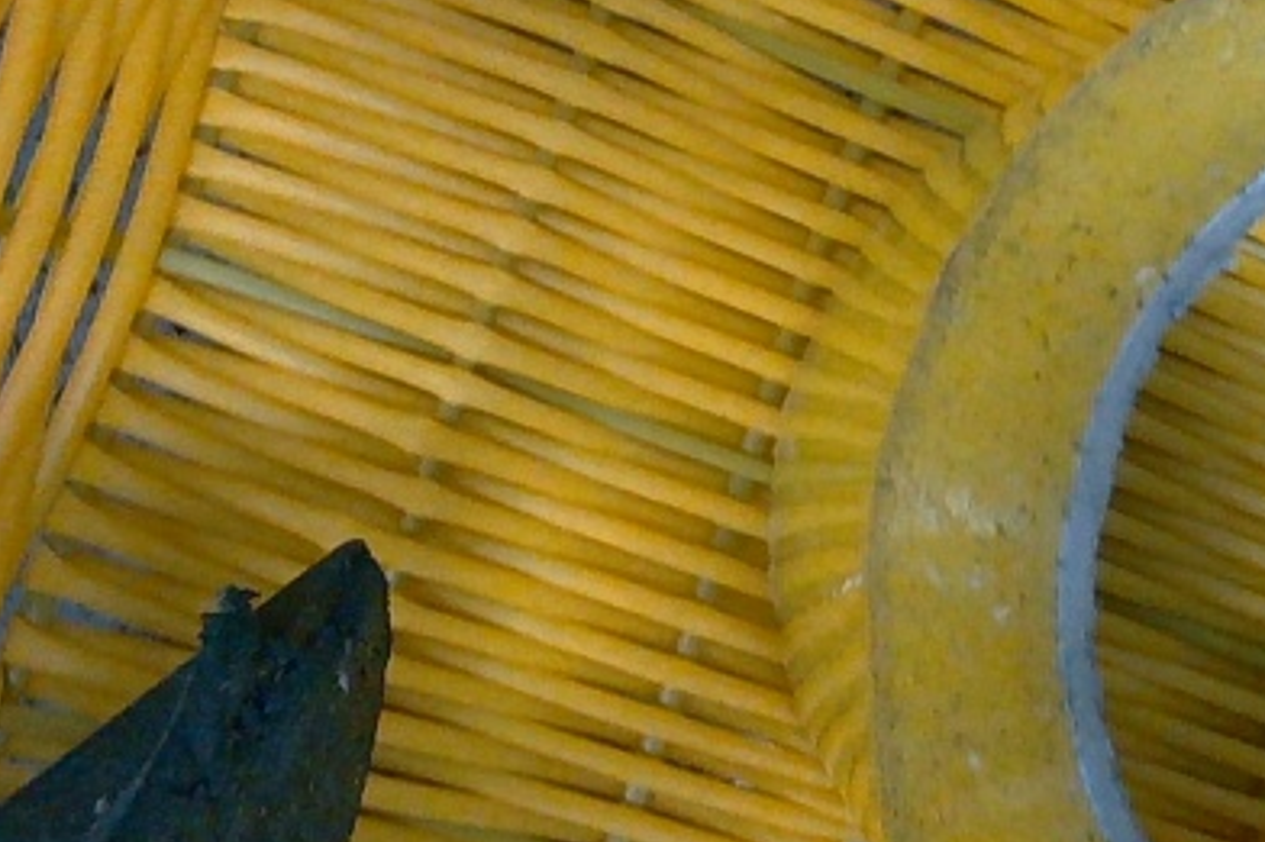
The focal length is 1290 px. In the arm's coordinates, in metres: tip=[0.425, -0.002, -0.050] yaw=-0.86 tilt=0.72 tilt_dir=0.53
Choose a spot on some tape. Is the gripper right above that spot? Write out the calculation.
Tape: at (1053, 208)
Where the gripper would land: (924, 591)
Offset right in the picture: about 0.005 m
Offset up in the picture: about 0.027 m
Picture right, in the arm's axes = (cos(yaw), sin(yaw)) = (cos(-0.86), sin(-0.86)) = (0.652, -0.758)
Picture up, in the arm's axes = (-sin(yaw), cos(yaw)) = (0.758, 0.652)
Move = offset right * picture right + offset up * picture up = 0.005 * (0.652, -0.758) + 0.027 * (0.758, 0.652) = (0.024, 0.014) m
Goal = tip + move = (0.425, -0.002) + (0.024, 0.014) = (0.449, 0.012) m
Length of the move = sqrt(0.024^2 + 0.014^2) = 0.028 m
Lined up (within 0.02 m)? 0.028 >= 0.02, so no
